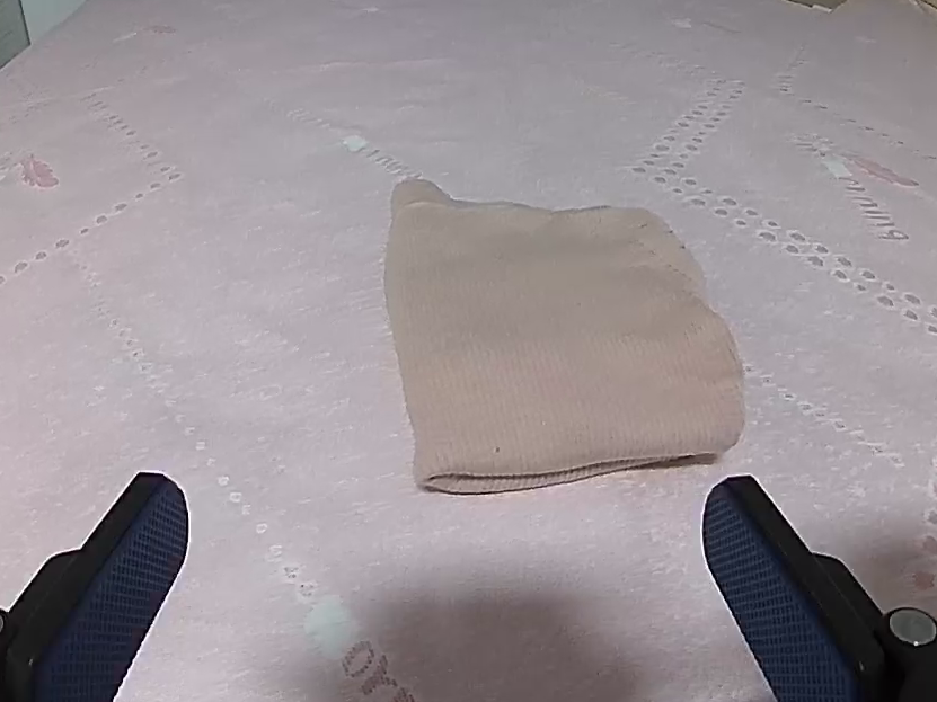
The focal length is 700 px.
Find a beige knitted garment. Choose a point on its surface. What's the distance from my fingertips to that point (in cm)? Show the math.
Where the fingertips would meet: at (444, 474), depth ≈ 13.1 cm
Beige knitted garment: at (553, 344), depth ≈ 39.4 cm
Forward = object depth - fingertip depth = 39.4 - 13.1 = 26.3 cm
Right of the fingertips ≈ 6.1 cm
Down from the fingertips ≈ -0.5 cm
Distance = √(forward² + right² + down²) = √(26.3² + 6.1² + (-0.5)²) = 27.0 cm
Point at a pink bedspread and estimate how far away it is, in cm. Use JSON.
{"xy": [118, 241], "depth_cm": 59.5}
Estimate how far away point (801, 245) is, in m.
0.586
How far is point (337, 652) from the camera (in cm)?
30.7
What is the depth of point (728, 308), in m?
0.515
